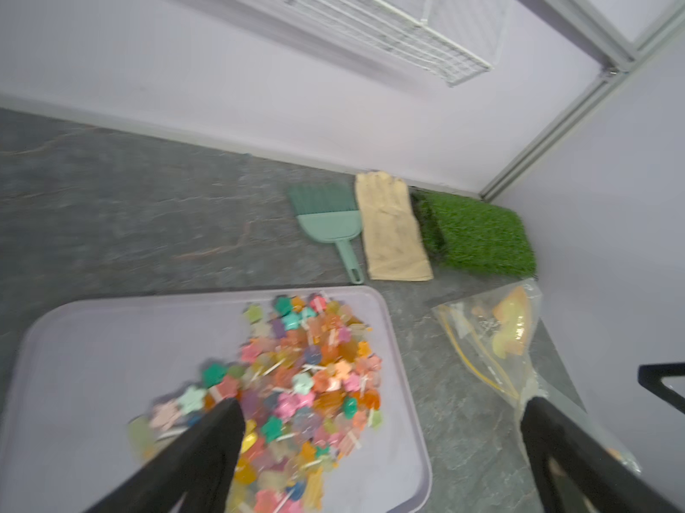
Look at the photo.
- does the lilac tray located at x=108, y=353 fall within 20 centimeters of gripper tips
Reply YES or NO.
- NO.
